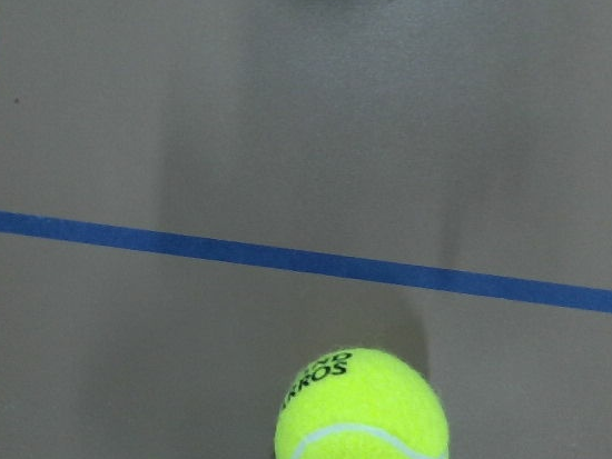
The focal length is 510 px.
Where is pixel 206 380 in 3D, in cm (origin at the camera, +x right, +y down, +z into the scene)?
(-4.7, 7.1, 24.1)

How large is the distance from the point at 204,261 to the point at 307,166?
2.56 inches

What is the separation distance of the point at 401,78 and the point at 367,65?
16 millimetres

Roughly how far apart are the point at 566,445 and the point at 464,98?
0.544ft

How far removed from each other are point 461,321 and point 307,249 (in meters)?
0.08

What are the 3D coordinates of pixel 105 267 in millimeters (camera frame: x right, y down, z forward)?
(-94, 18, 241)

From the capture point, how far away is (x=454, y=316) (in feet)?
0.77

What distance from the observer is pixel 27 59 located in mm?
238

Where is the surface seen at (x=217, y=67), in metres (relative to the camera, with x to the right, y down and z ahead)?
(-0.040, -0.074, 0.234)

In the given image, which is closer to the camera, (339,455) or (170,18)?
(339,455)

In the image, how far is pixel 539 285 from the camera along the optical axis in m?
0.23

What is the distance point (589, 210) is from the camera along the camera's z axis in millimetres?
229

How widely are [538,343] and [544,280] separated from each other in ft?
0.10

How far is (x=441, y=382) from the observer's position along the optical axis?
9.28 inches

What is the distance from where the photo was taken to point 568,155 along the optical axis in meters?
0.23

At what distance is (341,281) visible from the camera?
0.24 m

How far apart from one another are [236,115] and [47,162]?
9.1 cm

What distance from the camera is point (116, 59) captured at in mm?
236

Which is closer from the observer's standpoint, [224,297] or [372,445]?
[372,445]

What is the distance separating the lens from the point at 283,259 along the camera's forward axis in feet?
0.78
